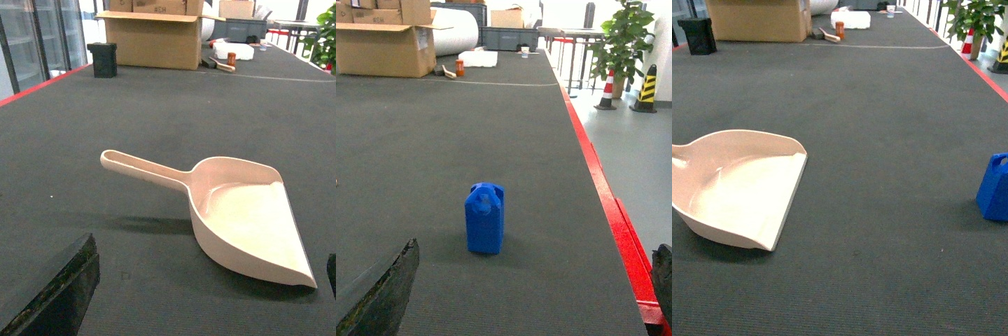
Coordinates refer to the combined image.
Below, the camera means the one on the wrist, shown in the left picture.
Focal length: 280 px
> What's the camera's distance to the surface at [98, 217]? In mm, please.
433 millimeters
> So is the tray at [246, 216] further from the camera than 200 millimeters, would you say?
yes
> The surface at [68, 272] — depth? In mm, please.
84 millimeters
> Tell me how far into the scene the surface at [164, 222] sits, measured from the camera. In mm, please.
425 millimeters
